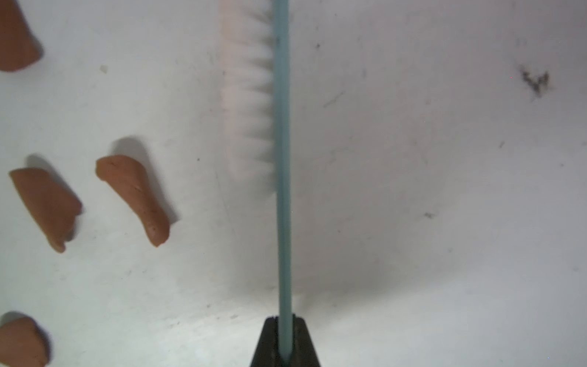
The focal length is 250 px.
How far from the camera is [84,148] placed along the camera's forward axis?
95 mm

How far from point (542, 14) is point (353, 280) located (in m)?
0.115

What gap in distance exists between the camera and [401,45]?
9.5 centimetres

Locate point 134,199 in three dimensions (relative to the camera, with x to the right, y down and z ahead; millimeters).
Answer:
(-63, 6, 94)

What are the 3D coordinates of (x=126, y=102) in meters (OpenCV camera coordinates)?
(-0.065, -0.029, 0.093)

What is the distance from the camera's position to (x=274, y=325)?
8.6cm

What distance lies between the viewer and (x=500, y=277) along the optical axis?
111 millimetres

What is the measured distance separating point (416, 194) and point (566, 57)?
0.069m

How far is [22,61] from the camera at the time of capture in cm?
8.8

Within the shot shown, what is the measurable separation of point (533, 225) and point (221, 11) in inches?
5.75

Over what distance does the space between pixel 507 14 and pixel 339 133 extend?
0.070 m

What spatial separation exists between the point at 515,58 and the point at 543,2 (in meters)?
0.019

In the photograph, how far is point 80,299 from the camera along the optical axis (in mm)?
104

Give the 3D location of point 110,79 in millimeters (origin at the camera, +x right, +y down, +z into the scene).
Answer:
(-70, -37, 91)

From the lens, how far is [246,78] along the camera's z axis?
9.3cm

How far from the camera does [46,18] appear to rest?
8.8 centimetres

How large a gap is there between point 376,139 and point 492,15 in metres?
0.056

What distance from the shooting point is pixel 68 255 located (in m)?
0.101
